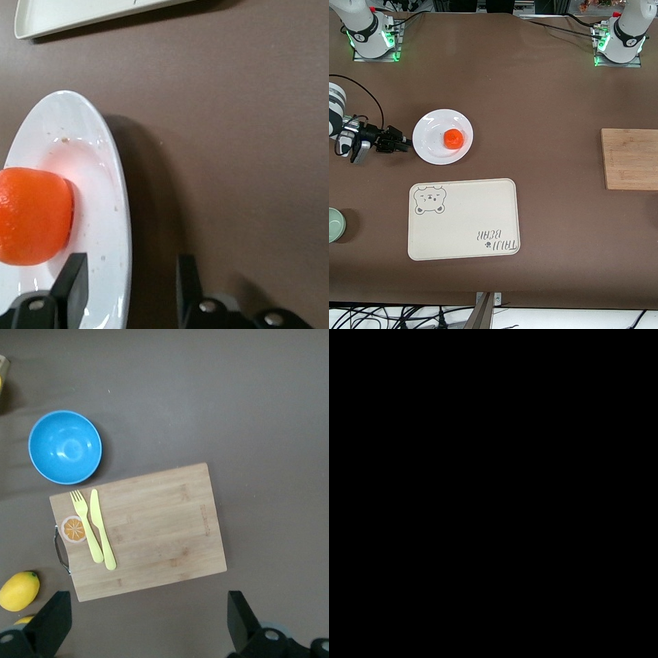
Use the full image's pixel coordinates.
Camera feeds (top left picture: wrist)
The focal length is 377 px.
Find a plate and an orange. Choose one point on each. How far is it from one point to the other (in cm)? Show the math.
Plate: at (88, 148), depth ≈ 26.4 cm
Orange: at (26, 215), depth ≈ 26.1 cm
Offset across the image ≈ 6.3 cm
Depth offset = 26.4 - 26.1 = 0.3 cm
Straight-line distance = sqrt(offset across the image^2 + depth offset^2) = sqrt(6.3^2 + 0.3^2) = 6.3 cm
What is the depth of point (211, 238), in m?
0.181
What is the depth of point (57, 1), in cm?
38.9
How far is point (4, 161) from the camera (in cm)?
46.2
